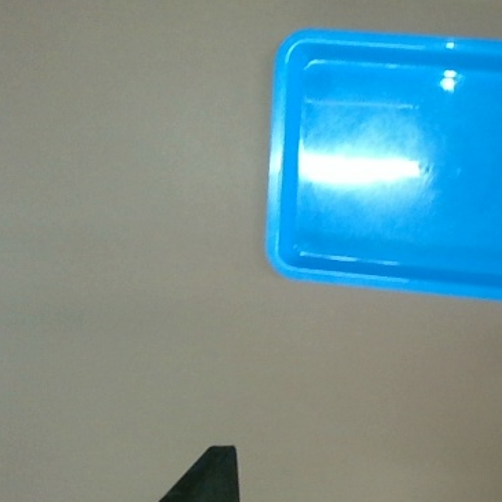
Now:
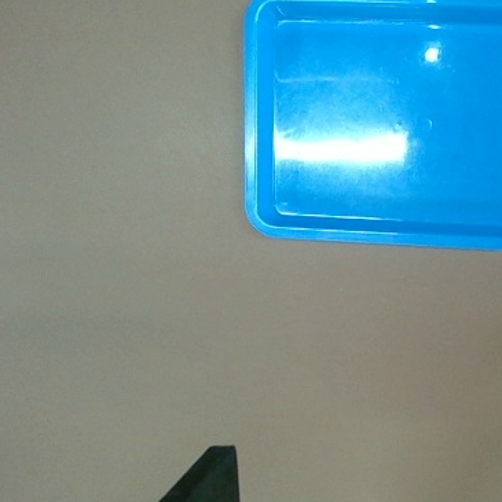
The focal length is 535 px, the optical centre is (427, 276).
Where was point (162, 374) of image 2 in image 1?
[172, 411]
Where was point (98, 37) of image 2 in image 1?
[126, 70]
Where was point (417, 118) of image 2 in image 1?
[444, 165]
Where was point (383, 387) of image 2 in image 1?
[397, 435]
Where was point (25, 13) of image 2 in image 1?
[56, 44]
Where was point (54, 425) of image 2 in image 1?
[58, 457]
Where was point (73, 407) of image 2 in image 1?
[79, 440]
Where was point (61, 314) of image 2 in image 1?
[72, 345]
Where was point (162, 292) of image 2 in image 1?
[177, 328]
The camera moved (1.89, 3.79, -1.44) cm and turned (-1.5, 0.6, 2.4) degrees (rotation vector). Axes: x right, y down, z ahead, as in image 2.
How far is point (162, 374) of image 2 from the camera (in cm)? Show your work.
Same point in image 1: (172, 411)
Lens distortion: small
Without the rotation = (172, 411) rotated by (1.5, -0.6, -2.4) degrees = (172, 407)
Parallax in y = 407 - 374 = 33 px
Pixels from centre = 407 - 276 = 131 px
Depth = (focal length * move down - pixels from centre * move ahead) / parallax = (535 * 3.79 - 131 * (-1.44)) / 33 = (2027.65 - (-188.64)) / 33 = 2216.29 / 33 = 67.2 cm
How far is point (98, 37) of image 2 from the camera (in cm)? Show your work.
Same point in image 1: (126, 70)
Lens distortion: small
Without the rotation = (126, 70) rotated by (1.5, -0.6, -2.4) degrees = (107, 66)
Parallax in y = 66 - 37 = 29 px
Pixels from centre = 66 - 276 = -210 px
Depth = (focal length * move down - pixels from centre * move ahead) / parallax = (535 * 3.79 - (-210) * (-1.44)) / 29 = (2027.65 - 302.4) / 29 = 1725.25 / 29 = 59.5 cm
